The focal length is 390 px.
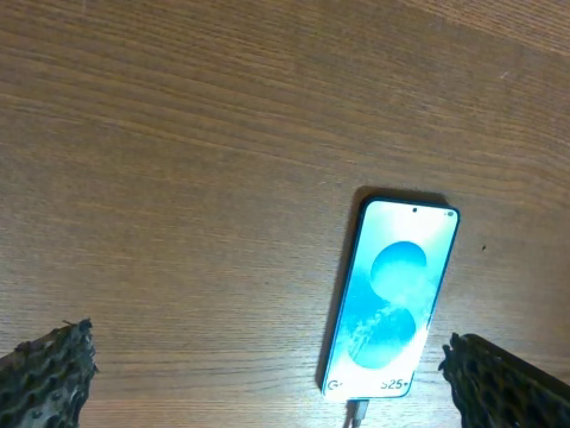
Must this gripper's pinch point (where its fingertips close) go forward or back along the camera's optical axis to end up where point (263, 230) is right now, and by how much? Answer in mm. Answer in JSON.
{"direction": "forward", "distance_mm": 154}

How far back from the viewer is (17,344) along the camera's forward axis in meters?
0.228

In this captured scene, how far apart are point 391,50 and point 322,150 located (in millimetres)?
74

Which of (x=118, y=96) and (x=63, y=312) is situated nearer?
(x=118, y=96)

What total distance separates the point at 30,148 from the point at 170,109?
0.077 metres

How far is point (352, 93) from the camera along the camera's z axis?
0.241 metres

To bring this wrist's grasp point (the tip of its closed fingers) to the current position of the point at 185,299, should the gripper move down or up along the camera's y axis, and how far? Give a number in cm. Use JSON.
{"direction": "down", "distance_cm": 2.1}

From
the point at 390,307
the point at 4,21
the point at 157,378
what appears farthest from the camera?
the point at 390,307

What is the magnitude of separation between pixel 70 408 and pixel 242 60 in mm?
189

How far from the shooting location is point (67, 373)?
0.083 meters

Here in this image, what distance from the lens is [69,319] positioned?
233 millimetres

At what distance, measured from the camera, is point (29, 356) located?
69 millimetres

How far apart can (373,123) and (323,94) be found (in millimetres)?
39

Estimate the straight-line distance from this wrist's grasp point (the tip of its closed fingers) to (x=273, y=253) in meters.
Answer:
0.161

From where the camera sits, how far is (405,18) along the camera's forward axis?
237mm

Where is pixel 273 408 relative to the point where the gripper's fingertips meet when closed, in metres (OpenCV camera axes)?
(-0.006, 0.113, 0.195)

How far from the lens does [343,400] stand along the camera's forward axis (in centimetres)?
29.6

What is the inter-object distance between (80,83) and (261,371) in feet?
0.718

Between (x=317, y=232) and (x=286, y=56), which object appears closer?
(x=286, y=56)

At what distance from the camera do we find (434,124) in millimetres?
260

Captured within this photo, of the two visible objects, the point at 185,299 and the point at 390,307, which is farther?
the point at 390,307

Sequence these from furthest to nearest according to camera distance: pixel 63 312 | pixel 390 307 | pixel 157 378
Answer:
pixel 390 307, pixel 157 378, pixel 63 312

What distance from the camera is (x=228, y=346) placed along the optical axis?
10.47 inches

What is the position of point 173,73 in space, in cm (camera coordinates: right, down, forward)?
(-6.1, -7.8, 21.2)

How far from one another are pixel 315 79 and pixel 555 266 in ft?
0.856

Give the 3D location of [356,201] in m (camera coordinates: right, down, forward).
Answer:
(0.048, -0.008, 0.261)

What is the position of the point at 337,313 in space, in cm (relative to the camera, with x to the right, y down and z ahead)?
(3.8, 7.2, 28.1)
